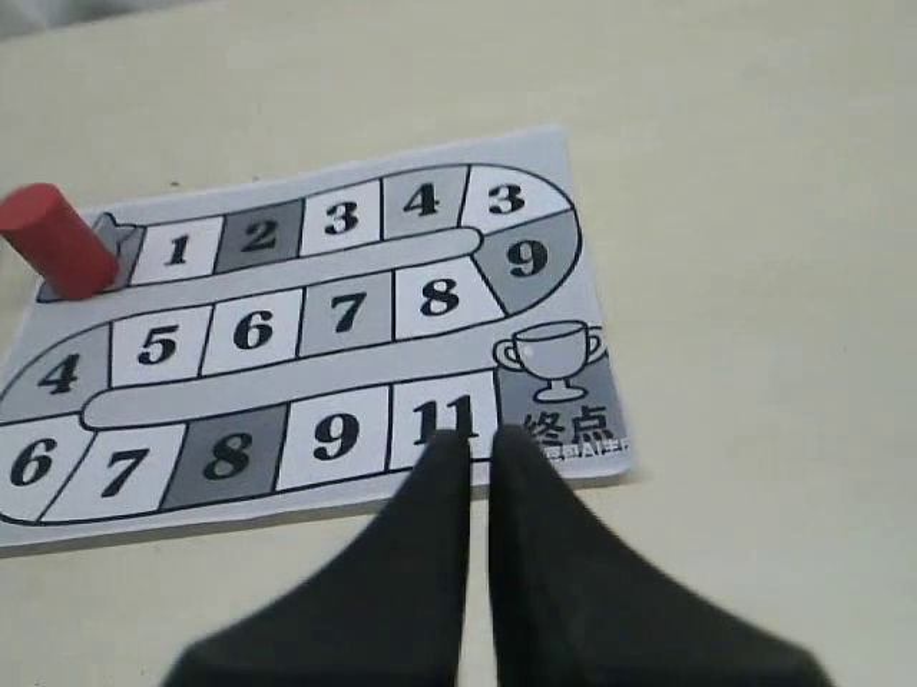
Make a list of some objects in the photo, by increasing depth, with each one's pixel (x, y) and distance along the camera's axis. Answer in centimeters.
- number board game mat: [298, 344]; 33.2 cm
- red cylinder: [36, 219]; 33.9 cm

